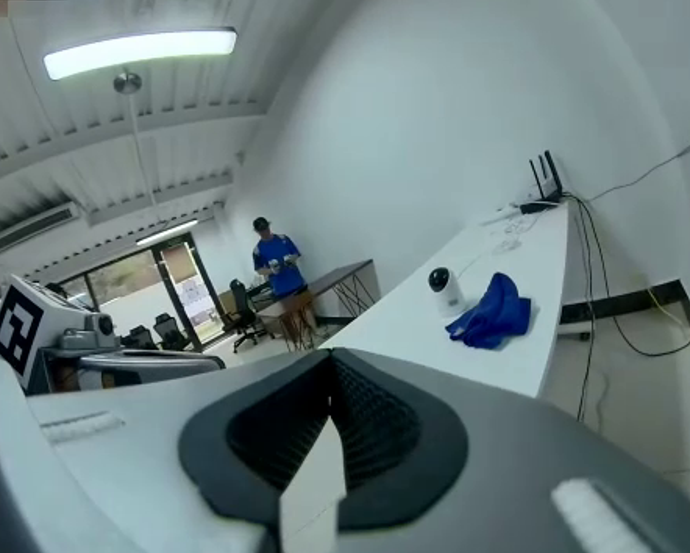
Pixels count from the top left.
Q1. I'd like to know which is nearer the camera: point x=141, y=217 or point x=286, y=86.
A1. point x=286, y=86

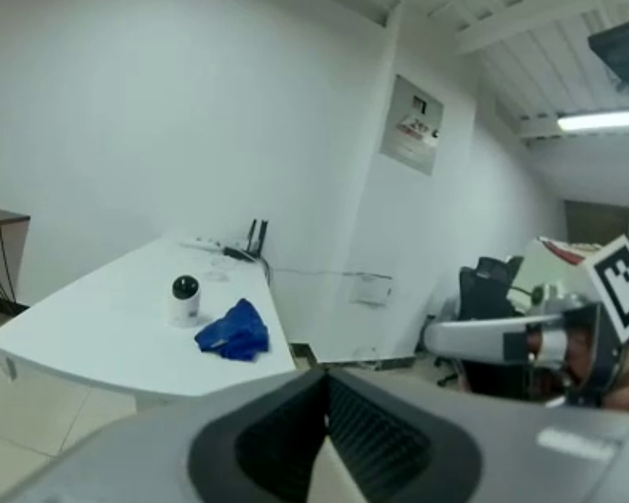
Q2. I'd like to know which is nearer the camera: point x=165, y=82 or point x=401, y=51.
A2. point x=165, y=82

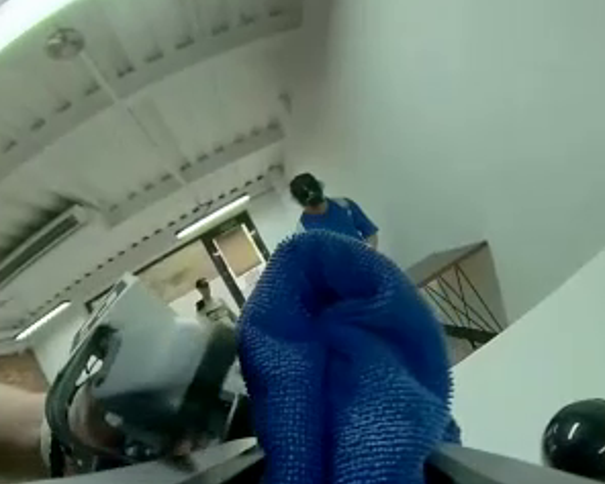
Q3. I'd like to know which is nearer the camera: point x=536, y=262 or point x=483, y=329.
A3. point x=536, y=262

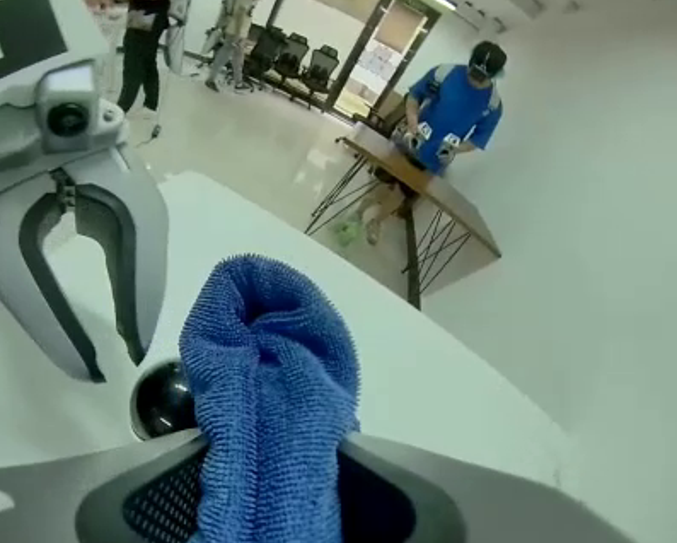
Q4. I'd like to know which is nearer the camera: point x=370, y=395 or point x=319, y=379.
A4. point x=319, y=379

